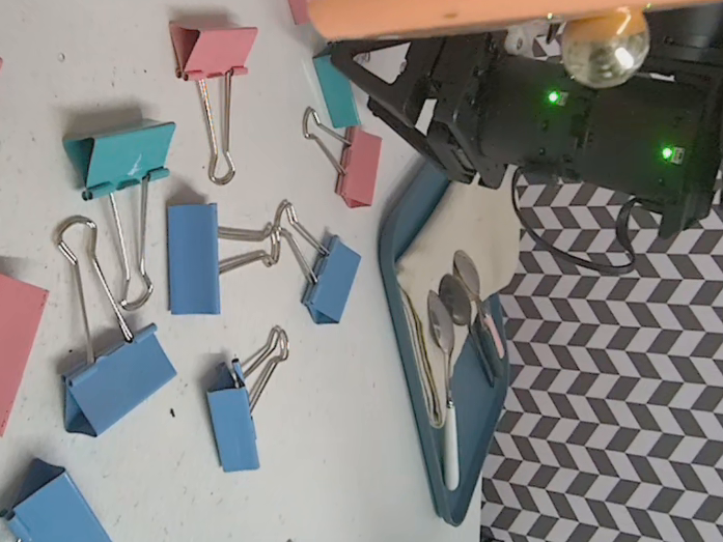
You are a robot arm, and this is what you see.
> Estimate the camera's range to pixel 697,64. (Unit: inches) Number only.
13.5
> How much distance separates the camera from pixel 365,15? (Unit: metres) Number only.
0.123
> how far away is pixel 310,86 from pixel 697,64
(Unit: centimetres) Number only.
22.7
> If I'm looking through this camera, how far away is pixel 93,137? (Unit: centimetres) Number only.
27.5
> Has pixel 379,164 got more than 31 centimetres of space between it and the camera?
yes
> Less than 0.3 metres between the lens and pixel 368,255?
no
